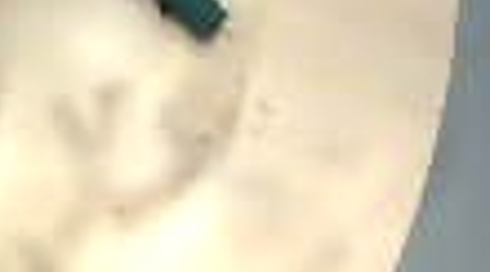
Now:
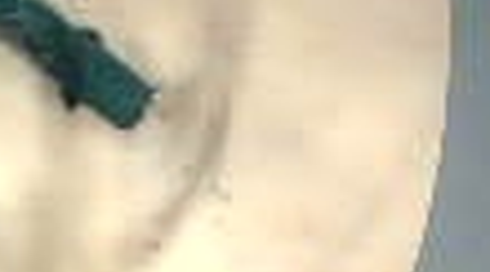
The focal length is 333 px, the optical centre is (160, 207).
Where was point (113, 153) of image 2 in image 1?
[184, 61]
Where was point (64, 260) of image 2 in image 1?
[128, 142]
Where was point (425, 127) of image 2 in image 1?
[435, 96]
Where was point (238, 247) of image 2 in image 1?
[274, 157]
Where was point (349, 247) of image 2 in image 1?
[365, 181]
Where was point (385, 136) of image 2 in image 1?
[401, 94]
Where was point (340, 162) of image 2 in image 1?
[363, 105]
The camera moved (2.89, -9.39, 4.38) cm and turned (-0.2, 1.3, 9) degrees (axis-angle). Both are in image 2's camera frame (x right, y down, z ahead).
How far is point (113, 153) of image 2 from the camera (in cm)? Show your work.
Same point in image 1: (184, 61)
Lens distortion: too large to triangulate
Depth by eye ≈ 23.3 cm
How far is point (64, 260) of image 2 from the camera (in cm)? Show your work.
Same point in image 1: (128, 142)
Lens distortion: small
Corrected for the turn = (128, 142) rotated by (0.2, -1.3, -9) degrees = (110, 147)
Parallax in y = 147 - 260 = -113 px
Pixels from centre = 147 - 207 = -60 px
Depth = (focal length × move down - pixels from centre × move ahead) / parallax = (333 × (-9.39) - (-60) × 4.38) / (-113) = (-3126.87 - (-262.8)) / (-113) = -2864.07 / (-113) = 25.3 cm
